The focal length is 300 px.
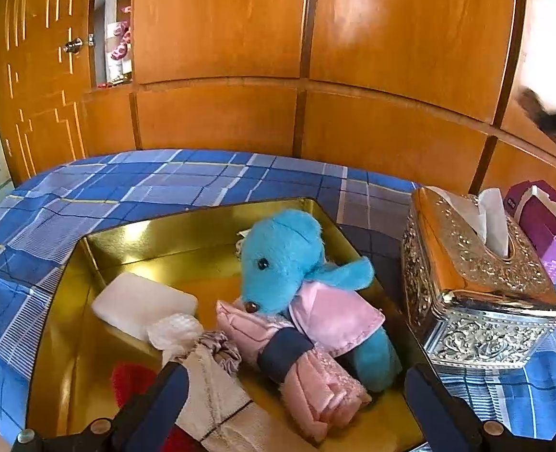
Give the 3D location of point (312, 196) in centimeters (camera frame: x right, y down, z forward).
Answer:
(5.1, -4.4, 43.6)

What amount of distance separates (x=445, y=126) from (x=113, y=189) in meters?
0.617

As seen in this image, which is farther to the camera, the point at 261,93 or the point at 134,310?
the point at 261,93

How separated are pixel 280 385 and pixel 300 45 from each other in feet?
1.730

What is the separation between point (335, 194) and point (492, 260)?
289 mm

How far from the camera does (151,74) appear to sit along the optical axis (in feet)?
1.781

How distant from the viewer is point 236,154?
1.874 feet

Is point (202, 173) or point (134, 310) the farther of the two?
point (202, 173)

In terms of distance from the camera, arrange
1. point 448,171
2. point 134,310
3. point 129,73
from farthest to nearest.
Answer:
1. point 129,73
2. point 448,171
3. point 134,310

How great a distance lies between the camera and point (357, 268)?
188 mm

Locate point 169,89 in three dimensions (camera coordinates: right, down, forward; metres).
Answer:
(-0.232, -0.303, 0.558)

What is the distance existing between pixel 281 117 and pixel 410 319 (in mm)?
453

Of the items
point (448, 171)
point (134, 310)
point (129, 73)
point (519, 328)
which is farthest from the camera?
point (129, 73)

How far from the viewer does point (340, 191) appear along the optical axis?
1.485ft

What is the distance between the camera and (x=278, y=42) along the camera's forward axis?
47.0 cm

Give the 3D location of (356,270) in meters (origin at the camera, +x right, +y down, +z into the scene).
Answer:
(0.051, 0.028, 0.188)

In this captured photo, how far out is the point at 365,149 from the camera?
0.546 metres

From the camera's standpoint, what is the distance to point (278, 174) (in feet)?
1.626

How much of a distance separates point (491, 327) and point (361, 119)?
1.478 feet

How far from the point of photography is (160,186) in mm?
469

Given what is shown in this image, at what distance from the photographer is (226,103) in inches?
21.93

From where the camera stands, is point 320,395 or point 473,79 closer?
point 320,395

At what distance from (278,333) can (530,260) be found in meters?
0.212
